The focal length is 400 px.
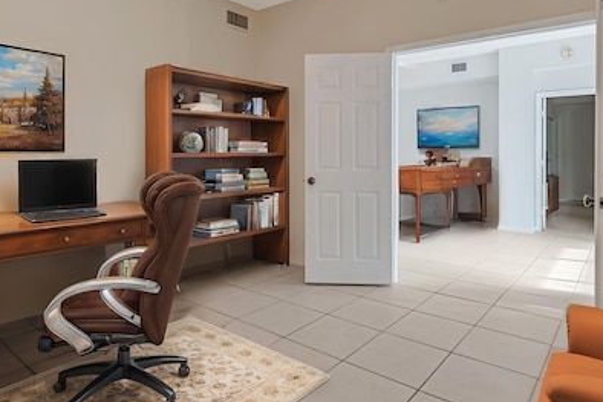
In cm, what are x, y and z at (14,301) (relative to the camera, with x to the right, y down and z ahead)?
(-191, 65, 289)

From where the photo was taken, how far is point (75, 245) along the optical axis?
8.07 feet

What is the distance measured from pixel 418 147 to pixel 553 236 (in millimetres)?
2625

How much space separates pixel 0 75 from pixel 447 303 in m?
3.56

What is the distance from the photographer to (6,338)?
9.21 feet

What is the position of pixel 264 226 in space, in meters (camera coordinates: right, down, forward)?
(-0.35, 0.23, 3.98)

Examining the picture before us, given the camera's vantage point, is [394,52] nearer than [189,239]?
No

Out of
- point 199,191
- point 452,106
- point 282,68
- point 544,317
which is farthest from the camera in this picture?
point 452,106

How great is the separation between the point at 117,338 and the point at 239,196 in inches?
90.7

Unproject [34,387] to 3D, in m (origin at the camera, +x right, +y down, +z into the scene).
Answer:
(-1.33, 0.92, 2.21)

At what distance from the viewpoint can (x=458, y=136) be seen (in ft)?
21.7

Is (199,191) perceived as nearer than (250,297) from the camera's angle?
Yes

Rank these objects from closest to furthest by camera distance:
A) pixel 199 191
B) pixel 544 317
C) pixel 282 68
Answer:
pixel 199 191 → pixel 544 317 → pixel 282 68

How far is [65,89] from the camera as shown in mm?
2951

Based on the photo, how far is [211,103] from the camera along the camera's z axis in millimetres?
3607

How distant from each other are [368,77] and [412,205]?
3.99 meters

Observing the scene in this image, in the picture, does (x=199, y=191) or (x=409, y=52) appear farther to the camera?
(x=409, y=52)

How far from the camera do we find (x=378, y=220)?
3.60 meters

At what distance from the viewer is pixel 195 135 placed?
346cm

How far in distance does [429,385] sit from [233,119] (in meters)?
2.95

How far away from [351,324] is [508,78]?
190 inches

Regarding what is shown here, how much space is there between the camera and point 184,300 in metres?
3.35

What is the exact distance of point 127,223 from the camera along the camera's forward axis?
2.68 meters
